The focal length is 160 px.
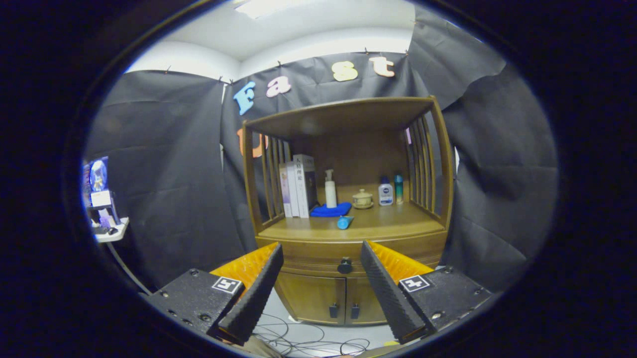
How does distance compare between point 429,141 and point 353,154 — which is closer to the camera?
point 429,141

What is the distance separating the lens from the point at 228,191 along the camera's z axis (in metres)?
1.102

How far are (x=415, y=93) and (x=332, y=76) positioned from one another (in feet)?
2.203

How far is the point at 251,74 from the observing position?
110.8 centimetres

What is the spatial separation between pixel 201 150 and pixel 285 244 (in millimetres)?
1012

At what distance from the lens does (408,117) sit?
1.449 ft

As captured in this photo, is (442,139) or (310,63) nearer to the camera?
(442,139)

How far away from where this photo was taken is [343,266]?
13.84 inches

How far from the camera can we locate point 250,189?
0.428 m

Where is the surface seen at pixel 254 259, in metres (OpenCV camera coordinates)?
(-0.055, 0.072, 0.105)

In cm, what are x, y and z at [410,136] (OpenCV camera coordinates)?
(35.0, -20.4, 55.2)

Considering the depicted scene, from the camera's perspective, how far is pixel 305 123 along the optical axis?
0.493m

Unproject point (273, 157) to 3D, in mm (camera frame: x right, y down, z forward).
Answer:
(-192, -104, 596)

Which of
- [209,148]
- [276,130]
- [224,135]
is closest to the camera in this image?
[276,130]

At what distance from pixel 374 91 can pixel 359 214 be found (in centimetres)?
98.5

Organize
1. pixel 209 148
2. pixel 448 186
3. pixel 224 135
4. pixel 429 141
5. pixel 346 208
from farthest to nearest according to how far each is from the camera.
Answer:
1. pixel 224 135
2. pixel 209 148
3. pixel 346 208
4. pixel 429 141
5. pixel 448 186

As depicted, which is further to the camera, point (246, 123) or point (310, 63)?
point (310, 63)

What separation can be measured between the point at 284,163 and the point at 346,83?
36.01 inches

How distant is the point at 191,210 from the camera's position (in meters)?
0.759

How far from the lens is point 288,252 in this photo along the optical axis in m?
0.404

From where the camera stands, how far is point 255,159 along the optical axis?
108.8 cm

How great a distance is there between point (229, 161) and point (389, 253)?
4.334 feet

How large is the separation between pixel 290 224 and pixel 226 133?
3.532ft
